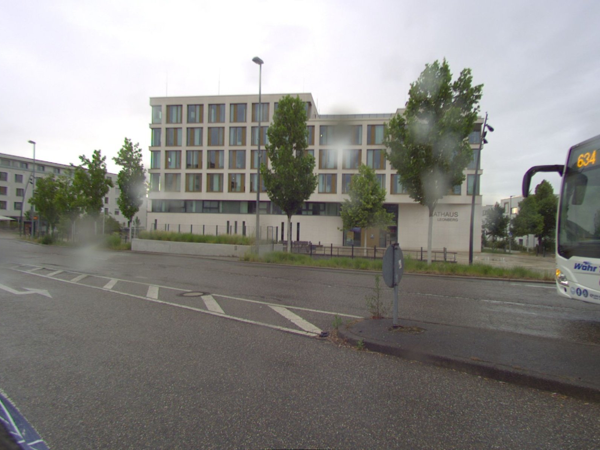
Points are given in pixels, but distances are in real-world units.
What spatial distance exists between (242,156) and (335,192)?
1561 cm

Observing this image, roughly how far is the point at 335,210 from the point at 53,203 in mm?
34715

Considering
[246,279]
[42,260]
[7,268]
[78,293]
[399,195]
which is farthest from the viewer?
[399,195]

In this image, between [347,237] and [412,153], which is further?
[347,237]

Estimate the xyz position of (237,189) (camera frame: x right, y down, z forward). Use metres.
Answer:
(-8.96, -4.93, 53.73)

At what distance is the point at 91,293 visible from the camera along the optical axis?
29.5 feet

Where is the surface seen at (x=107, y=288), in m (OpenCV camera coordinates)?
(-5.03, 1.61, 9.78)

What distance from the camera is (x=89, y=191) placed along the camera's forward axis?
28.8 m

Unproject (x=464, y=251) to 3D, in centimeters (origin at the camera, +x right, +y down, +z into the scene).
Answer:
(2154, 335, 4891)

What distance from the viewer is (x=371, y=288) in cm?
989

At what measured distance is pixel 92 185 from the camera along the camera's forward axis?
28601 millimetres

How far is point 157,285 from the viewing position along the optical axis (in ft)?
34.0

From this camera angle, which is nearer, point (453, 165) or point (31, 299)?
point (31, 299)

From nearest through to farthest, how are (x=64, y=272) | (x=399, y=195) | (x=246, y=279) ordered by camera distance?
(x=246, y=279)
(x=64, y=272)
(x=399, y=195)

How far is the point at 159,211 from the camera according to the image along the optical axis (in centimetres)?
5556

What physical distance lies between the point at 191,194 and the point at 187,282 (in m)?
45.4

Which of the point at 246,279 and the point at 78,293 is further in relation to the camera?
the point at 246,279

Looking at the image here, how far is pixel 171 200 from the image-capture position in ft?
180

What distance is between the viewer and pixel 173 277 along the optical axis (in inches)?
475

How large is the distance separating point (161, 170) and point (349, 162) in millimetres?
27392

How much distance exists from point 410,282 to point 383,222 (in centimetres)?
1802

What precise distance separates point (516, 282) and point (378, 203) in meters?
18.1

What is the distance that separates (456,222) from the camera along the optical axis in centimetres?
4933
